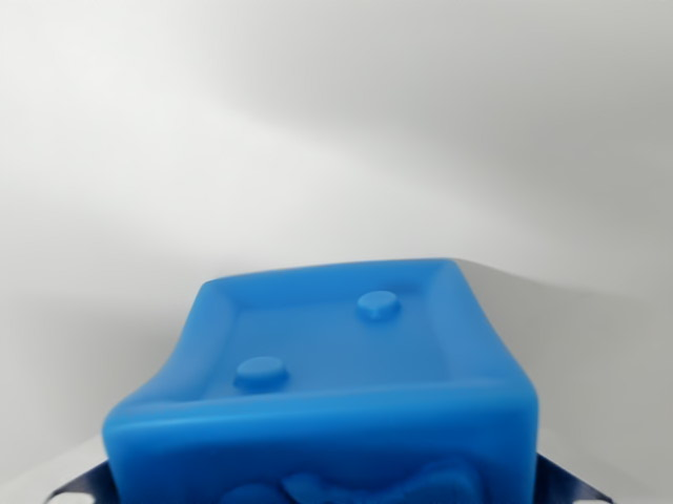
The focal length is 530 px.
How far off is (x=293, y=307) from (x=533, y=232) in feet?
0.170

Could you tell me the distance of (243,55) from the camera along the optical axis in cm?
10.1

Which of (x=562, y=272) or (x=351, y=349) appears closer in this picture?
(x=351, y=349)

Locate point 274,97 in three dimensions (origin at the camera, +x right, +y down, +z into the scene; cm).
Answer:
(-1.3, -3.0, 10.3)

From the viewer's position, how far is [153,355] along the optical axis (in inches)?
4.64

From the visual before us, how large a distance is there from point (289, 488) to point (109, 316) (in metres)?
0.063

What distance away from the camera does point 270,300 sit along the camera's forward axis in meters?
0.101

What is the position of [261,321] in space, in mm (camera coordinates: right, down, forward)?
(-15, 12, 95)

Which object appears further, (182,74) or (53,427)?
(53,427)

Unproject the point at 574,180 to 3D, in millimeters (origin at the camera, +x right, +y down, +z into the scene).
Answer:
(46, -15, 108)

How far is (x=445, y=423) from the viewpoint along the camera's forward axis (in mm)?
70

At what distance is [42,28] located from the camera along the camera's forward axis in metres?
0.100

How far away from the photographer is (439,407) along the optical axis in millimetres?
70

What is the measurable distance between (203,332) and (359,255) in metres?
0.037

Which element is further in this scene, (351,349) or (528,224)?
(528,224)

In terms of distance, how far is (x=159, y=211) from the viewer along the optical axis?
0.109 meters

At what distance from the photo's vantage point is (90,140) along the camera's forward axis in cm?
10.5

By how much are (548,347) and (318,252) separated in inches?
2.16

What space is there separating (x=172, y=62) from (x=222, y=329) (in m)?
0.051

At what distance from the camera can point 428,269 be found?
4.24 inches

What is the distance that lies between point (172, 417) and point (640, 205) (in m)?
0.097
